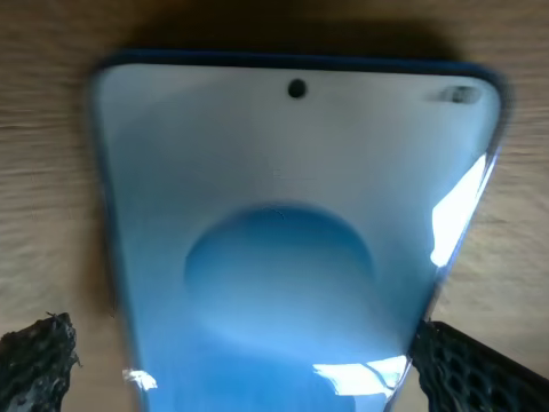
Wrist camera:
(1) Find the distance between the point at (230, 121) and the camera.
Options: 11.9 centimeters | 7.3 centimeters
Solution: 7.3 centimeters
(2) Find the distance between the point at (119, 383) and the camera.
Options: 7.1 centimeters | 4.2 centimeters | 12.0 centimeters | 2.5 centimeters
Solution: 12.0 centimeters
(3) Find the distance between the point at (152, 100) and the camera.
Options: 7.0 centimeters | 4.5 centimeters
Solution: 7.0 centimeters
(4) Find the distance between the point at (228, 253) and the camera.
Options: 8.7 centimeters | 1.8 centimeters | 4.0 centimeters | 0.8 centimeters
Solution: 8.7 centimeters
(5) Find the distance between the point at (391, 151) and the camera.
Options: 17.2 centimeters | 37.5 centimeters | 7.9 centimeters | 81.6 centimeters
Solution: 7.9 centimeters
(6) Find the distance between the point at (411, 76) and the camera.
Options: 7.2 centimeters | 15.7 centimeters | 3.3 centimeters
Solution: 7.2 centimeters
